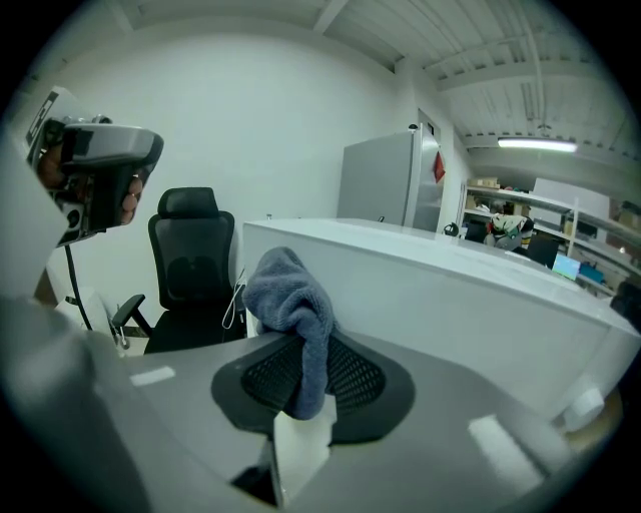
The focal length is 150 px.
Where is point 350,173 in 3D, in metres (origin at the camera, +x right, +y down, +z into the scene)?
(0.200, -0.535, 0.920)

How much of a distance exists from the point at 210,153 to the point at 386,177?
3.411 ft

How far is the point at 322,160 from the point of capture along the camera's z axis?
0.997 metres

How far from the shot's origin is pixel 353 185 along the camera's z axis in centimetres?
91.4

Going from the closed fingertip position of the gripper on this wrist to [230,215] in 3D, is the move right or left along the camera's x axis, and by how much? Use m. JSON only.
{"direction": "left", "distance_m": 0.530}

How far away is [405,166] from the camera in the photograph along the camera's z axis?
2.039 ft

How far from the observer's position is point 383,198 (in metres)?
0.754

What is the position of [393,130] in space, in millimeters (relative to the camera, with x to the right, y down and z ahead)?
(712, -1205, 1139)

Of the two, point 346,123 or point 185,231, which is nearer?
point 185,231

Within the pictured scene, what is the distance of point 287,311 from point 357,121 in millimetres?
1482

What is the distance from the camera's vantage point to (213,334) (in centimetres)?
61.2

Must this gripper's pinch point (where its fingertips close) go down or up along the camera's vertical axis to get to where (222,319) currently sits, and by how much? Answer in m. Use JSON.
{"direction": "down", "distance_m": 0.305}

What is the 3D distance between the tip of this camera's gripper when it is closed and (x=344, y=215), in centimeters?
98.1

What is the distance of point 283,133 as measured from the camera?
836 mm

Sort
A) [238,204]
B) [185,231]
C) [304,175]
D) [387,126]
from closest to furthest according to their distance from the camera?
[185,231] < [238,204] < [304,175] < [387,126]

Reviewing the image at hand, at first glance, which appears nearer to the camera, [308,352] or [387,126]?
[308,352]

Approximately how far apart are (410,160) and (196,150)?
119.7 cm

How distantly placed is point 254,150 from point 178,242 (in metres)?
0.724

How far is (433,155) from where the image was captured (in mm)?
610

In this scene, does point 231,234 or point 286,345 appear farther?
point 231,234

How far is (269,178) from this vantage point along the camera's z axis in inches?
35.53

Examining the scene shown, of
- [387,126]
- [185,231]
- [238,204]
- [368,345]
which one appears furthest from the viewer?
[387,126]

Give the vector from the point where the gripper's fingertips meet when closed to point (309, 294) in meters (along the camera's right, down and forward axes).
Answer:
(0.001, -0.028, -0.011)

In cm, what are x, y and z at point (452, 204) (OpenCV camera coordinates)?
(215.0, -81.0, 192.7)

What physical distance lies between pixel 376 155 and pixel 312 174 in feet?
1.487

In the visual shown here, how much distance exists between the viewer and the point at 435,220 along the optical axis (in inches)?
33.33

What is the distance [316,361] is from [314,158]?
116.3 cm
